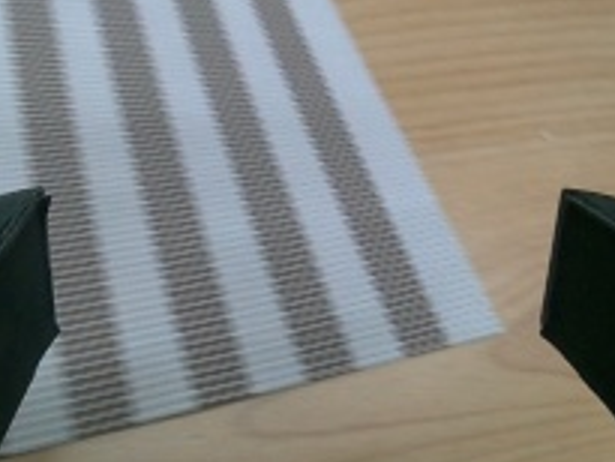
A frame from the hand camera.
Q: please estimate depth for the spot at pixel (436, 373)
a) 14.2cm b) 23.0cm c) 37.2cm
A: a
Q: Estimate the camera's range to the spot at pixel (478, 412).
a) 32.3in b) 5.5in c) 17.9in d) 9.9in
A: b
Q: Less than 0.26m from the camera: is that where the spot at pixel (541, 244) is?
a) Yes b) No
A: a
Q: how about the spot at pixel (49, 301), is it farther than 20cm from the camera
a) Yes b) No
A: b
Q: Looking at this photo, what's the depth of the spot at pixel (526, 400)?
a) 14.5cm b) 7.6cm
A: a
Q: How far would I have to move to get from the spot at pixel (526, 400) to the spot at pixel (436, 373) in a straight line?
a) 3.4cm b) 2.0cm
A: b
